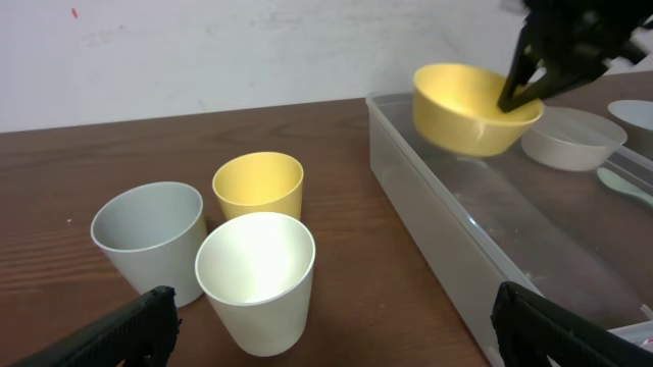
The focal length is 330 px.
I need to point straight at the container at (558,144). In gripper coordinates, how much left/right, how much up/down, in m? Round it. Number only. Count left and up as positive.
-0.28, -0.06
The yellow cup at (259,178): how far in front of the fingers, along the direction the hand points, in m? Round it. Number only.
0.22
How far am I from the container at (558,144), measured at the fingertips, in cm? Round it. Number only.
43
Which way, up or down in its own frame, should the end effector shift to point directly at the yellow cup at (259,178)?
down
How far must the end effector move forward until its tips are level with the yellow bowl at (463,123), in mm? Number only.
216
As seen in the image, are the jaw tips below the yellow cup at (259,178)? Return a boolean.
True
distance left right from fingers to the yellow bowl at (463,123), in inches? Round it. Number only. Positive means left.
-5
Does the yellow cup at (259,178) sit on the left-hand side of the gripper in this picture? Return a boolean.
True
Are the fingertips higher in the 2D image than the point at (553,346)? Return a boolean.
True
